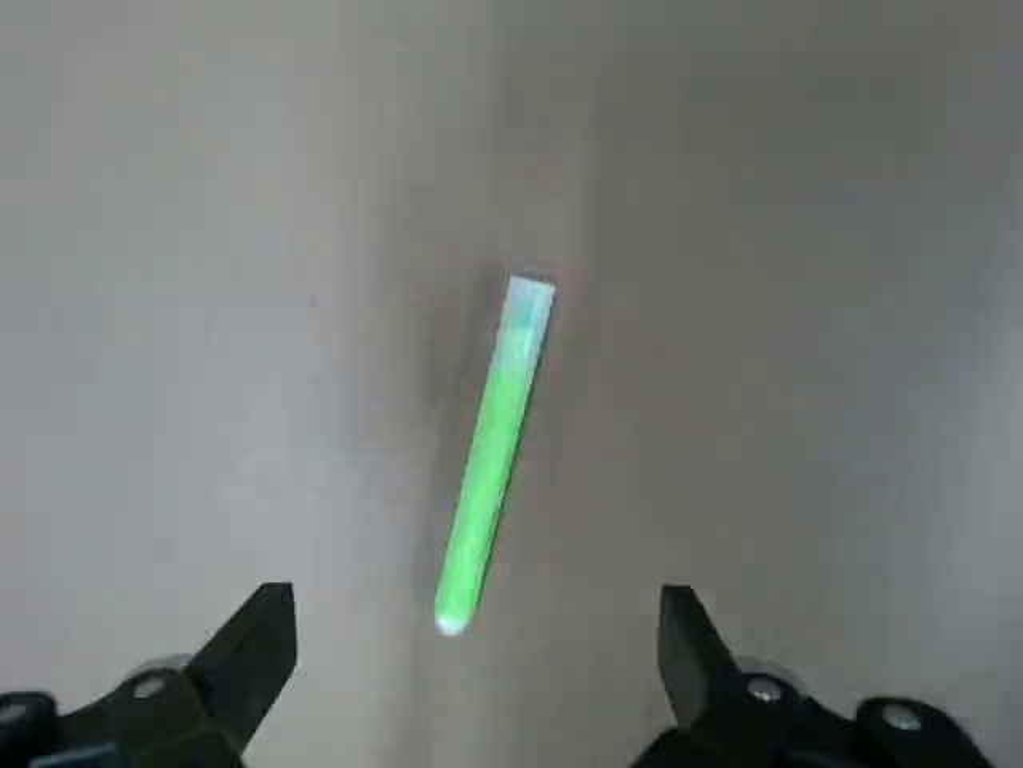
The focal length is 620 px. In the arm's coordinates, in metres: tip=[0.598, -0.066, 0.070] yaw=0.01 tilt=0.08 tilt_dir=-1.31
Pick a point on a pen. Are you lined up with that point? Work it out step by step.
Pen: at (489, 455)
Going straight down, the gripper lands at: (490, 499)
Error right in the picture ~ 0.000 m
Error up in the picture ~ 0.016 m
Picture right, in the arm's axes = (cos(yaw), sin(yaw)) = (cos(0.01), sin(0.01)) = (1.000, 0.010)
Picture up, in the arm's axes = (-sin(yaw), cos(yaw)) = (-0.010, 1.000)
Move = error right * picture right + error up * picture up = 0.000 * (1.000, 0.010) + 0.016 * (-0.010, 1.000) = (0.000, 0.016) m
Goal = tip + move = (0.598, -0.066) + (0.000, 0.016) = (0.598, -0.050) m
Distance to move = sqrt(0.000**2 + 0.016**2) = 0.016 m
Lined up (within 0.02 m)? 0.016 < 0.02, so yes
